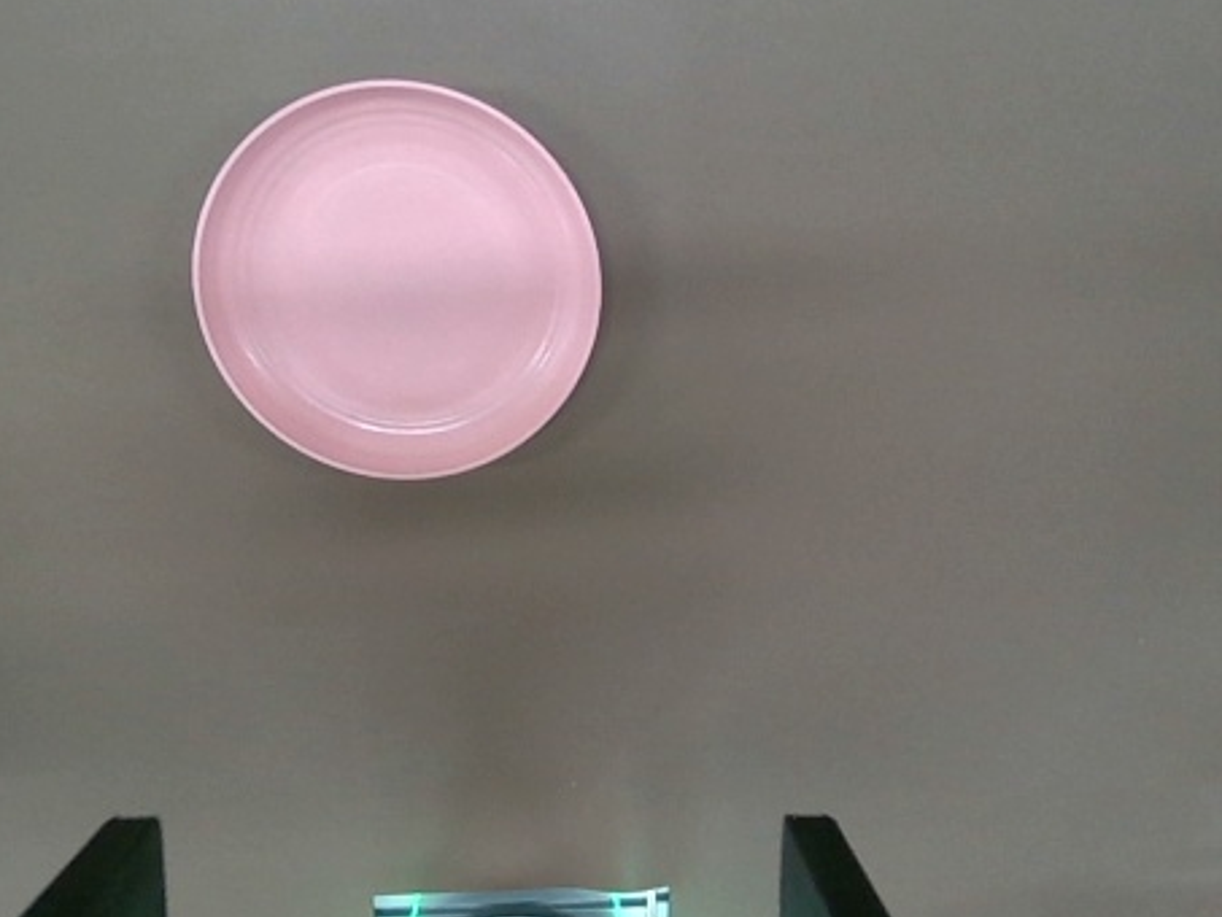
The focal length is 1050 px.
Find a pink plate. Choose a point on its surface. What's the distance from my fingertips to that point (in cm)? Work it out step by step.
Where the fingertips would meet: at (476, 838), depth ≈ 16.4 cm
Pink plate: at (392, 254), depth ≈ 52.6 cm
Ahead = object depth - fingertip depth = 52.6 - 16.4 = 36.2 cm
Right of the fingertips ≈ -6.5 cm
Down from the fingertips ≈ -15.7 cm
Distance = √(ahead² + right² + down²) = √(36.2² + (-6.5)² + (-15.7)²) = 40.0 cm
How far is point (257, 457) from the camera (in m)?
0.570
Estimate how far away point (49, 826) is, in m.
0.662
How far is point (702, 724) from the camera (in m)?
0.640
